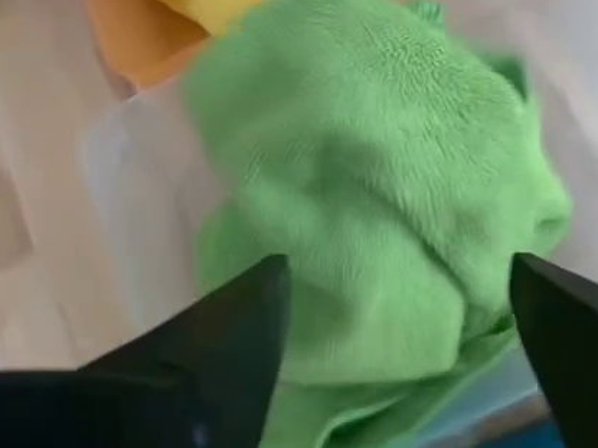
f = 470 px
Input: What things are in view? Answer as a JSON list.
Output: ["green towel", "orange-yellow item", "translucent container", "light wooden surface", "black gripper fingers"]
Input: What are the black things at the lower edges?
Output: They are the fingers of the gripper.
Input: How much farther forward along the gripper's axis is the green towel located at <375, 193> than the fingertips? Answer in cm. Return JSON.
Output: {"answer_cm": 4.3}
Input: The green towel located at <375, 193>: lateral and vertical shift needed to align the TCP? Answer in cm. Return JSON. Positive means right and up.
Output: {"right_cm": -0.6, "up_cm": 0.4}
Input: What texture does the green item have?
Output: It looks soft and fuzzy, like terry cloth.
